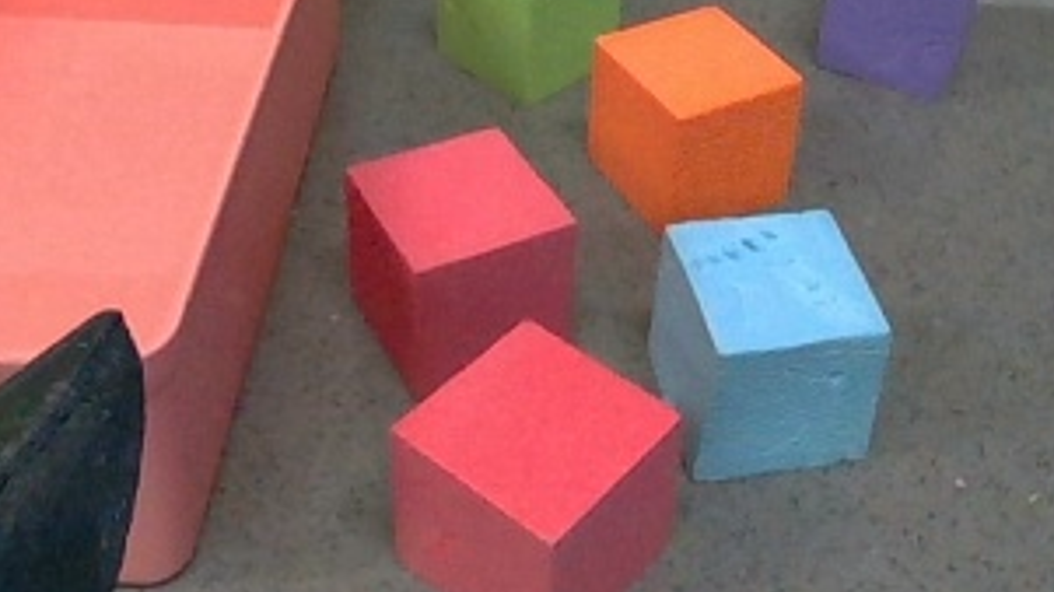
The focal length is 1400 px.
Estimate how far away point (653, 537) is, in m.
0.414
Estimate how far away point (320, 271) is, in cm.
52.6
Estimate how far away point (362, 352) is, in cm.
49.1
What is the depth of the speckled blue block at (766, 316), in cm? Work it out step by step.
Real span ≈ 8.4 cm
Edges: (754, 214), (786, 471)
Apparent span = √((786 − 754)² + (471 − 214)²) = 259 px
Depth = focal length × real span / apparent span = 1400 × 8.4 / 259 = 45.4 cm
